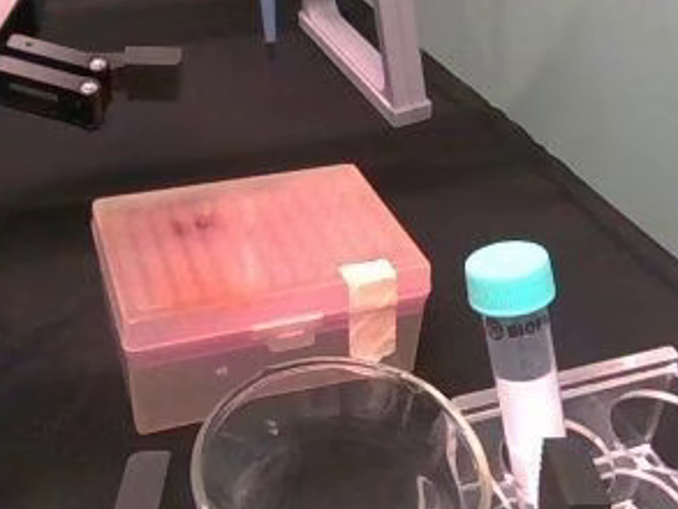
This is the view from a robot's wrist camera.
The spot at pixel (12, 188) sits 463 mm from the camera.
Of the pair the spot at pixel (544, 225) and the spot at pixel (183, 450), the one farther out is the spot at pixel (544, 225).
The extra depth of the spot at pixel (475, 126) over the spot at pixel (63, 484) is 225 mm.
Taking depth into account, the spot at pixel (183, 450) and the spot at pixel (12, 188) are 200 mm apart.
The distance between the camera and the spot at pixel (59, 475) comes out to 321 mm.
